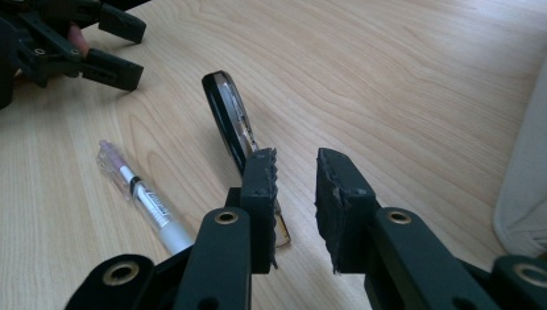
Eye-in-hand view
Depth comparison between the surface at column 75, row 148 and the surface at column 29, row 120: which is farther?
The surface at column 29, row 120 lies farther out.
camera to the surface at column 397, row 21 distance pls
Use cm.
24.7 centimeters.
Which is the more distant of the surface at column 37, row 253 and the surface at column 132, row 56?
Farther: the surface at column 132, row 56
